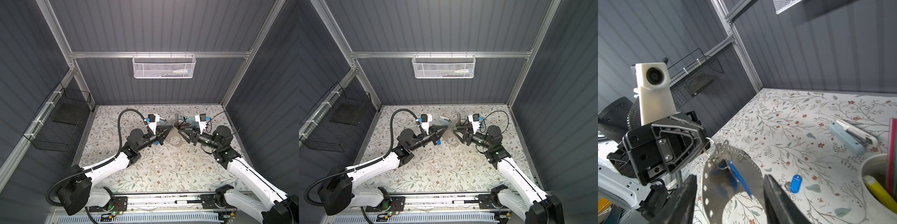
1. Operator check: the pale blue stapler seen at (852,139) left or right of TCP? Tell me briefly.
From what I can see, right.
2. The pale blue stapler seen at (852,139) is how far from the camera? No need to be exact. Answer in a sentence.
The pale blue stapler seen at (852,139) sits about 0.32 metres away.
